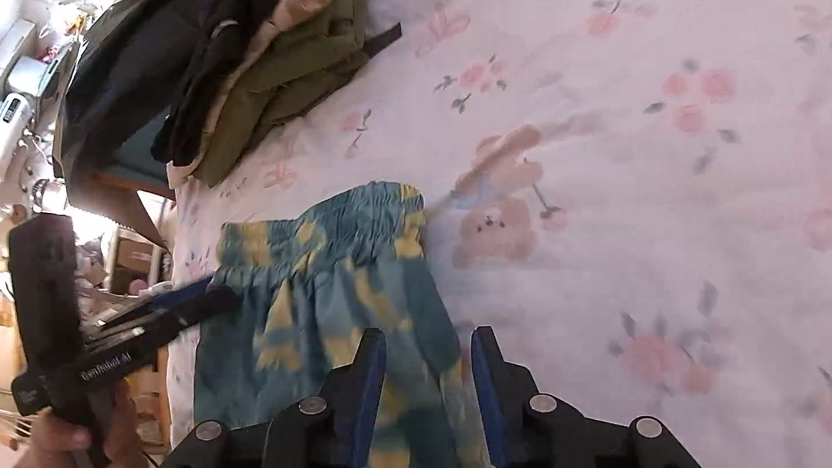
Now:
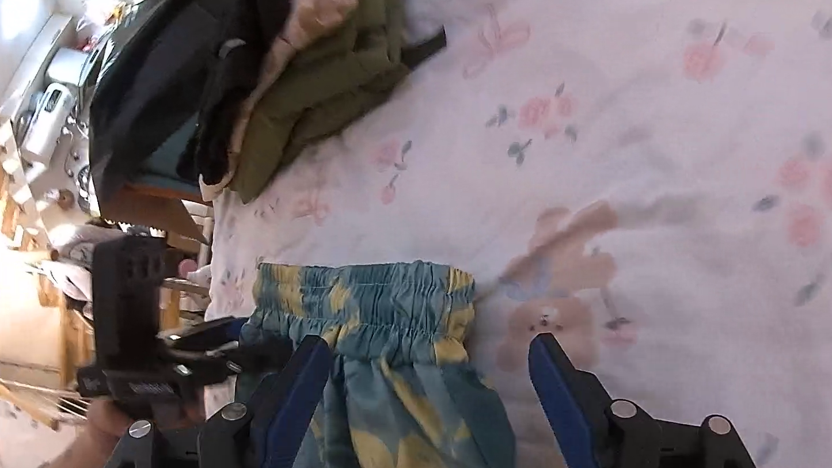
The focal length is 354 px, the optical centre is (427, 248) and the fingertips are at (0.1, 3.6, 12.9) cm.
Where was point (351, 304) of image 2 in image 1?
[317, 231]
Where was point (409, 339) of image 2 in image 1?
[372, 240]
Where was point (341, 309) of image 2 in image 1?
[309, 239]
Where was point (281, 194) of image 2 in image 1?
[249, 172]
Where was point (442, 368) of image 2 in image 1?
[401, 262]
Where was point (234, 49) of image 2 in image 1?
[226, 28]
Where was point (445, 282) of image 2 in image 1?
[398, 194]
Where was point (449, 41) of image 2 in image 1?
[404, 32]
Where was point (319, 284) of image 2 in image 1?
[286, 233]
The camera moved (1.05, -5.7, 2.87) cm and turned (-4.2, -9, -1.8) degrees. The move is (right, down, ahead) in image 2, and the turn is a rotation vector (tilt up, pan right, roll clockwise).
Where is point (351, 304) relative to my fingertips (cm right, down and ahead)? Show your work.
Match in image 1: (317, 231)
Lens distortion: small
Corrected for the turn = (317, 231) rotated by (4.2, 9, 1.8) degrees = (376, 203)
Shift in y = 203 - 304 = -101 px
Pixels from centre = 203 - 248 = -45 px
Depth = (focal length * move down - pixels from centre * move ahead) / shift = (354 * (-5.7) - (-45) * 2.87) / (-101) = (-2017.8 - (-129.15)) / (-101) = -1888.65 / (-101) = 18.7 cm
Right of the camera = (x - centre x) * depth / focal length = (351 - 427) * 18.7 / 354 = -4.0 cm
Down from the camera = (y - centre y) * depth / focal length = (304 - 248) * 18.7 / 354 = 3.0 cm
From the fingertips = (right, down, depth) - fingertips = (-4.0, 3.0, 18.7) - (0.1, 3.6, 12.9) = (-4.1, -0.6, 5.8) cm
Is that point where the fingertips would close? no
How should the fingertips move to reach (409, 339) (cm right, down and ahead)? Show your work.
Match in image 1: (372, 240)
Lens distortion: small
Corrected for the turn = (372, 240) rotated by (4.2, 9, 1.8) degrees = (429, 213)
Shift in y = 213 - 339 = -126 px
Pixels from centre = 213 - 248 = -35 px
Depth = (focal length * move down - pixels from centre * move ahead) / shift = (354 * (-5.7) - (-35) * 2.87) / (-126) = (-2017.8 - (-100.45)) / (-126) = -1917.35 / (-126) = 15.2 cm
Right of the camera = (x - centre x) * depth / focal length = (409 - 427) * 15.2 / 354 = -0.8 cm
Down from the camera = (y - centre y) * depth / focal length = (339 - 248) * 15.2 / 354 = 3.9 cm
From the fingertips = (right, down, depth) - fingertips = (-0.8, 3.9, 15.2) - (0.1, 3.6, 12.9) = (-0.9, 0.3, 2.3) cm
Is that point where the fingertips would close? no
